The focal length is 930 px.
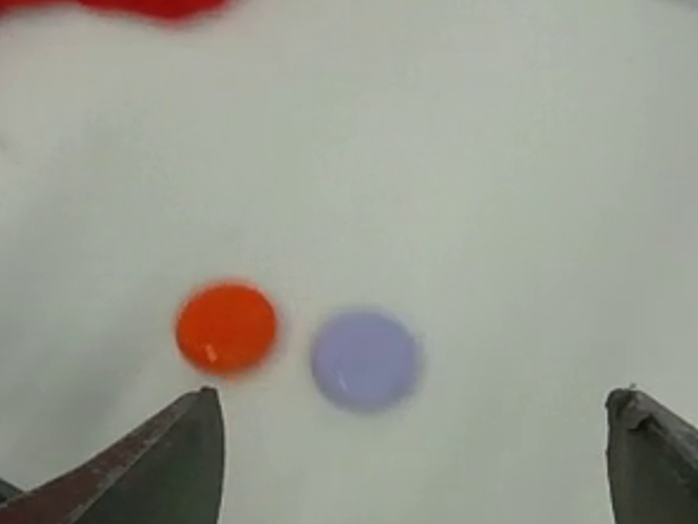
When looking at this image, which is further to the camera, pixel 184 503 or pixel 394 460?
pixel 394 460

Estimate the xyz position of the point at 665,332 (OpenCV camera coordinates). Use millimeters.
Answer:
(154, 34, 441)

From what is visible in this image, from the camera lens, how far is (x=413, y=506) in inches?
15.91

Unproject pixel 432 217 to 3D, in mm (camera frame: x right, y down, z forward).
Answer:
(45, -23, 493)

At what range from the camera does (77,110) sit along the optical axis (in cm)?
56.0

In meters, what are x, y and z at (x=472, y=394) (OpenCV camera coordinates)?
(0.058, 0.062, 0.433)

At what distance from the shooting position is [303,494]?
412 millimetres

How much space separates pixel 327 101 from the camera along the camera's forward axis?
548mm

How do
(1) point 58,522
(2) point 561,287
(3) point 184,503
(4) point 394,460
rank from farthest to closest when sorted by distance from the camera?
(2) point 561,287
(4) point 394,460
(3) point 184,503
(1) point 58,522

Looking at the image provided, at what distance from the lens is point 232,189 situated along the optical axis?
20.33 inches

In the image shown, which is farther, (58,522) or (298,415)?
(298,415)

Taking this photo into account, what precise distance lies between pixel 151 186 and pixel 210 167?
0.111 ft

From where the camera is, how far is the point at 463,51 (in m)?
0.563

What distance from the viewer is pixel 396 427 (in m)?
0.426

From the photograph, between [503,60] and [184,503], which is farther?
[503,60]

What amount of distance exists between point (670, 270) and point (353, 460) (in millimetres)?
188

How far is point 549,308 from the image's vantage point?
0.455 meters

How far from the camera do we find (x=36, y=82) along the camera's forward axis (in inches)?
22.66

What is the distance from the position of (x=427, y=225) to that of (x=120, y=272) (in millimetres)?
161

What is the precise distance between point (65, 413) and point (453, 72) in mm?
288

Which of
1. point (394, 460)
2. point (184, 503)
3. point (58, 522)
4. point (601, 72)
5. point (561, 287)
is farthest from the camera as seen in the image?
point (601, 72)

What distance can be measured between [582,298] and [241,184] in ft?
0.638

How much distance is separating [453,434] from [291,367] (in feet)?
0.278
